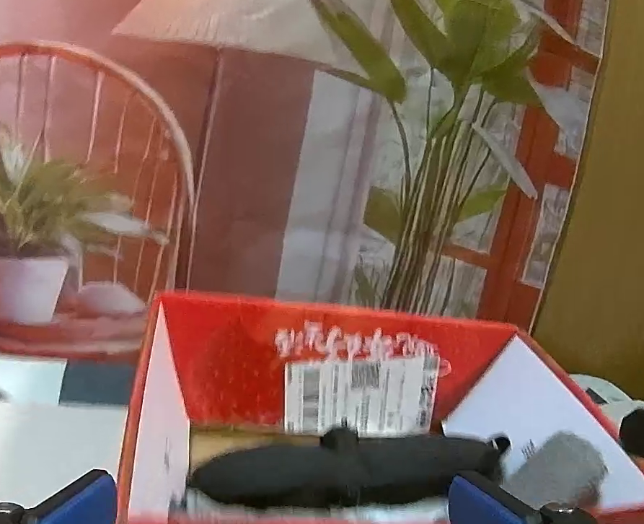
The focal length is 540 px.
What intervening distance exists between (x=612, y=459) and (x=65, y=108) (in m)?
0.597

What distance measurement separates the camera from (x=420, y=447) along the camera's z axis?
356mm

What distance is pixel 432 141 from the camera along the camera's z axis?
2.103 feet

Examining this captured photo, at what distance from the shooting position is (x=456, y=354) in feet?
1.435

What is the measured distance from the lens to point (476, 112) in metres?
0.639

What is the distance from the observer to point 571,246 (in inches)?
28.62

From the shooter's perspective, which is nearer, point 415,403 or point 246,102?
point 415,403

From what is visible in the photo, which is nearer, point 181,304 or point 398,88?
point 181,304

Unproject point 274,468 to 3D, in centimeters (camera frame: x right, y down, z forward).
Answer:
(-3.0, 13.2, 32.9)

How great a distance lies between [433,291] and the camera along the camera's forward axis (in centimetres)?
71.1

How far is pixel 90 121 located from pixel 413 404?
0.440 m

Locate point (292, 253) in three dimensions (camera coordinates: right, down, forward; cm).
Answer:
(-3.6, -1.0, 65.5)

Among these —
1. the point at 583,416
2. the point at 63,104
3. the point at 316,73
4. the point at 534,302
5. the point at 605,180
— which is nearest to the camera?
the point at 583,416

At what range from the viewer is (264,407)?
41.8cm

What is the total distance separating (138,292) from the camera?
62.4 centimetres

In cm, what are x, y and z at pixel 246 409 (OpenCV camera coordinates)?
(-6.0, 11.7, 41.6)

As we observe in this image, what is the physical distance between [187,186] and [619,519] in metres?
0.524

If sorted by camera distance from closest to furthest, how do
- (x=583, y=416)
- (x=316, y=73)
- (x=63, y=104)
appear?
1. (x=583, y=416)
2. (x=63, y=104)
3. (x=316, y=73)

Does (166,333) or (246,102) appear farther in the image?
(246,102)

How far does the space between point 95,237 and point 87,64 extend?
0.199 meters

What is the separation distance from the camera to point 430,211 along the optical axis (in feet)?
2.204

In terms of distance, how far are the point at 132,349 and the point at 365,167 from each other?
0.363m

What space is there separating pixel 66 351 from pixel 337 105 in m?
0.443
